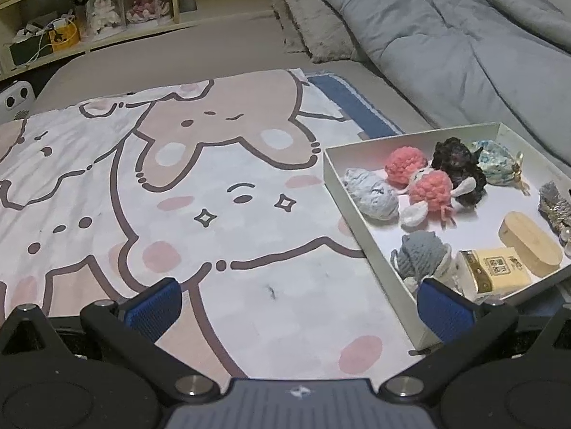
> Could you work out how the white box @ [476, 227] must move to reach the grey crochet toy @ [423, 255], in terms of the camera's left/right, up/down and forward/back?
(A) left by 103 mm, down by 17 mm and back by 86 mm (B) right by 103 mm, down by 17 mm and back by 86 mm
A
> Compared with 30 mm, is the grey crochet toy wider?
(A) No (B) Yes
B
